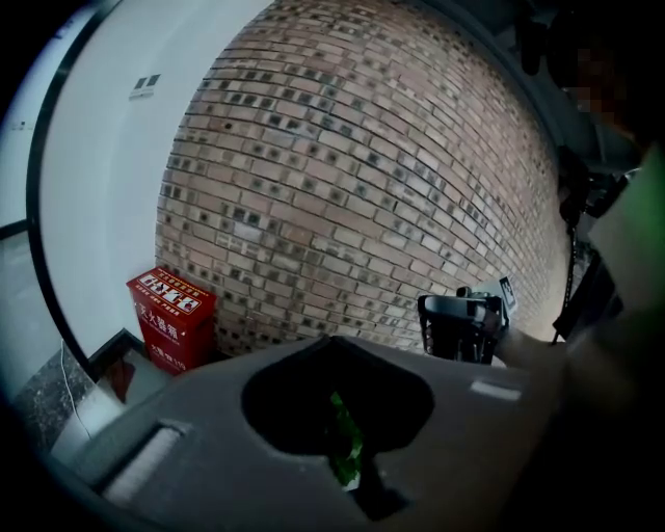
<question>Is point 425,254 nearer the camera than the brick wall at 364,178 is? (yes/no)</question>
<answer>No.</answer>
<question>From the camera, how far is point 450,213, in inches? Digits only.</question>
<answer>23.6</answer>
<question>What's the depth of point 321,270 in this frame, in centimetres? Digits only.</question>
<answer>62.8</answer>
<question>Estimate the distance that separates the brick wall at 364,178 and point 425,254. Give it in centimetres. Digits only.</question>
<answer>42.7</answer>
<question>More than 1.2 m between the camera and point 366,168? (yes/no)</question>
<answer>No.</answer>
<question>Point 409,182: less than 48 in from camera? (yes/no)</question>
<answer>Yes.</answer>
